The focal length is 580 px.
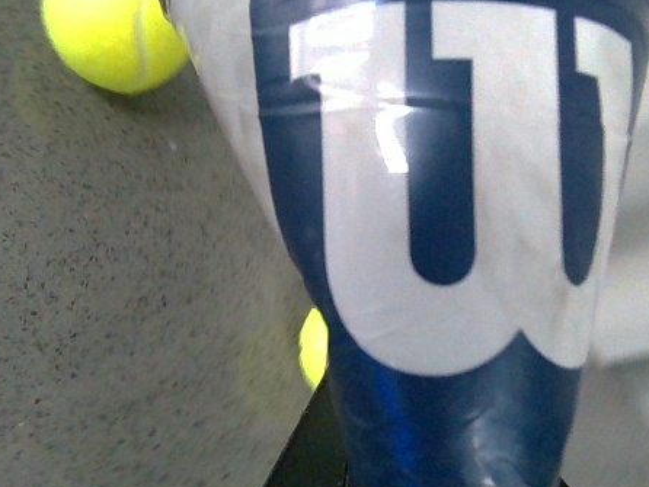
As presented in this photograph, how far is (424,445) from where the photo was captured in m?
0.06

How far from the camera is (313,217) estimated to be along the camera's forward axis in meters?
0.06

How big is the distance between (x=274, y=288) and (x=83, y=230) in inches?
3.97

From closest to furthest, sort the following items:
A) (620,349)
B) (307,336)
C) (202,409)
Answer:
(202,409), (307,336), (620,349)

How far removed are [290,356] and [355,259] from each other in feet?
0.82

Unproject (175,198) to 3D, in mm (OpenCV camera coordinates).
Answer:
(-76, -23, 296)

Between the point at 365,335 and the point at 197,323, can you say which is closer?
the point at 365,335

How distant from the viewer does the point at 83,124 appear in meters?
0.28

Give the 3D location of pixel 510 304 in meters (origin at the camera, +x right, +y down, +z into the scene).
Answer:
(0.019, 0.006, 0.060)

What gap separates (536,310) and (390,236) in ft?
0.06

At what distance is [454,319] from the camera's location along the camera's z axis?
60 millimetres

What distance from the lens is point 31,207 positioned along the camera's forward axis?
0.25 m

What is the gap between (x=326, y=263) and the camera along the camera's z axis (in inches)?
2.47

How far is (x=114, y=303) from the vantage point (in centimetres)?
25.9

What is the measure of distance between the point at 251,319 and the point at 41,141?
129mm

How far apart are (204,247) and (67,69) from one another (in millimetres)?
110

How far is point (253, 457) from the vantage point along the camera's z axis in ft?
0.90

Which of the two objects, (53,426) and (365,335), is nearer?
(365,335)

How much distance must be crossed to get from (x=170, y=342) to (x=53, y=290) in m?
0.06

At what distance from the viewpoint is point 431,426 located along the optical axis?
0.06 m

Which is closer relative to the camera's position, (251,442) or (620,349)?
(251,442)

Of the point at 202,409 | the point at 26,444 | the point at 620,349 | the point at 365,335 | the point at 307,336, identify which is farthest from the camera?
the point at 620,349

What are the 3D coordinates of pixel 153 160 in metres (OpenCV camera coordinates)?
(-0.087, -0.042, 0.296)
